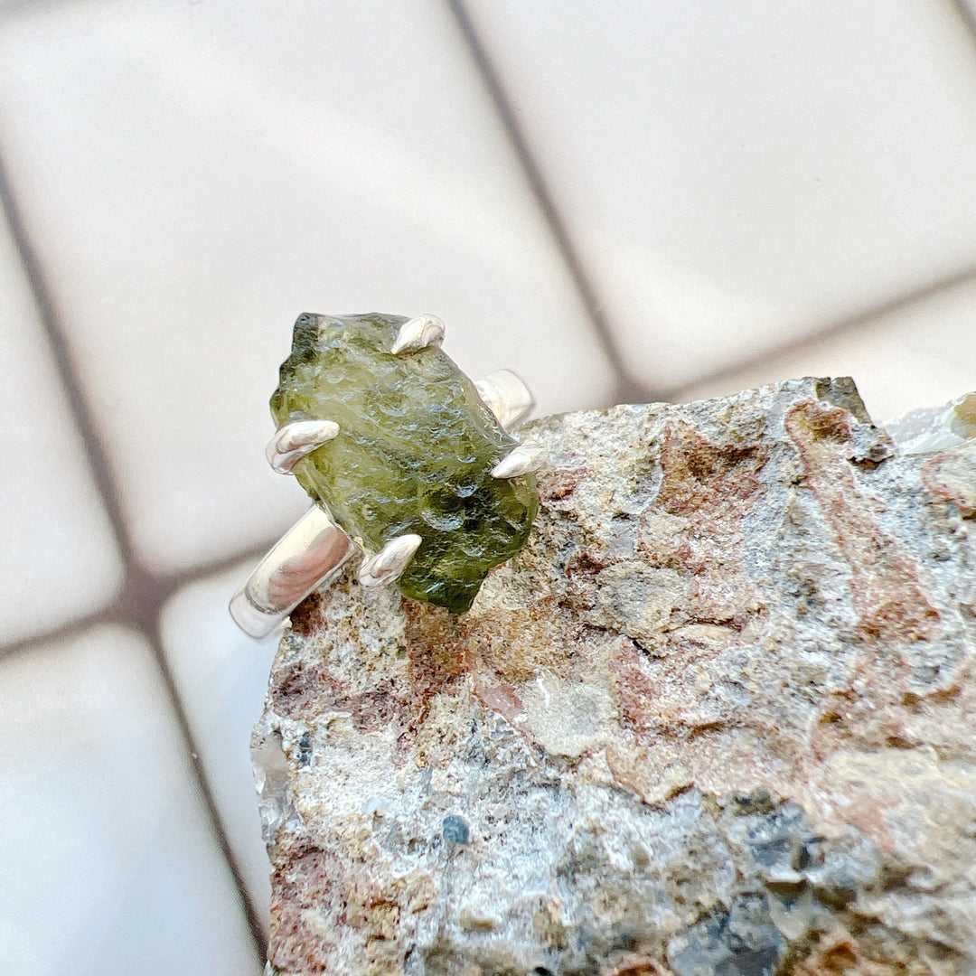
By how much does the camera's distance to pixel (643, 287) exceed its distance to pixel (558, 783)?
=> Pixel (643, 287) sits 4.1 cm further back.
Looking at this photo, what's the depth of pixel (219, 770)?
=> It's 11.4 cm away.
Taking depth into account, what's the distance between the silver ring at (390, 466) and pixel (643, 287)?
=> My estimate is 4.5 cm.
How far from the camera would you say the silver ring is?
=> 8.7 cm.
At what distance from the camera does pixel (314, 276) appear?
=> Somewhere near 12.7 cm.
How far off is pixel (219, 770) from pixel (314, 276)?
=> They're about 4.0 cm apart.
